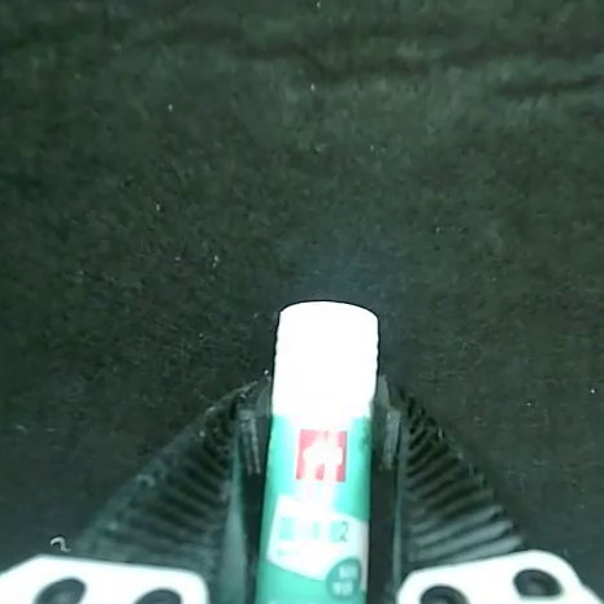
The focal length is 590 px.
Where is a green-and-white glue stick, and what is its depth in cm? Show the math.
Position in the image: (317, 496)
Edges: (268, 461), (369, 466)
Size in the image = sqrt((369 - 268)^2 + (466 - 461)^2) = 101 px
Physical size ≈ 2.0 cm
Distance from the camera = focal length * physical size / size in the image = 590 * 2.0 / 101 = 11.7 cm
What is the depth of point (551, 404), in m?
0.155
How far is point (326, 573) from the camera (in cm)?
10.7
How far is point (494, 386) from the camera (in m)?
0.154
